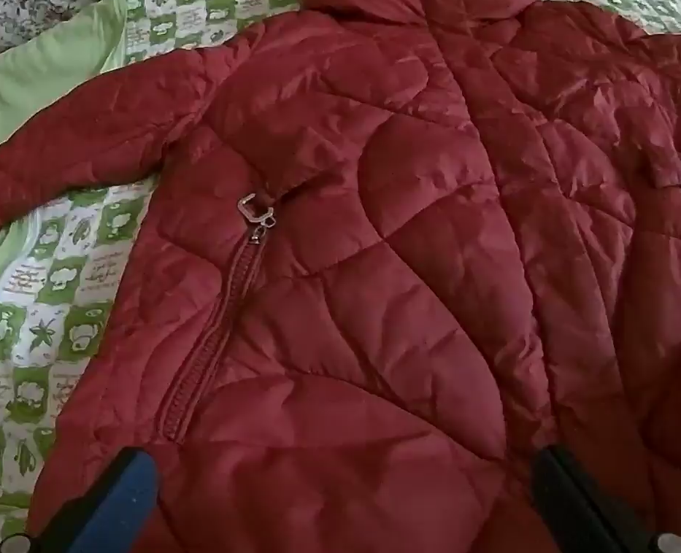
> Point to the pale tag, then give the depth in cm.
There isn't a pale tag in this view.
> What's the range from the camera to point (324, 268) (cm)? Reply in plain English.
From the lens, point (324, 268) is about 23.8 cm away.
> Find the distance between point (18, 364) and the big red puffy jacket at pixel (403, 295). Report lengths in cm. Reply in plain English.
Point (18, 364) and the big red puffy jacket at pixel (403, 295) sit about 27.1 cm from each other.
> Which of the two, point (238, 235) or point (314, 513), is further from the camera? Reply in plain English.
For point (238, 235) versus point (314, 513), the deeper object is point (238, 235).
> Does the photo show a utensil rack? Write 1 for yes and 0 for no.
0
> Does this frame include the green checked blanket? Write 1 for yes and 0 for no.
1
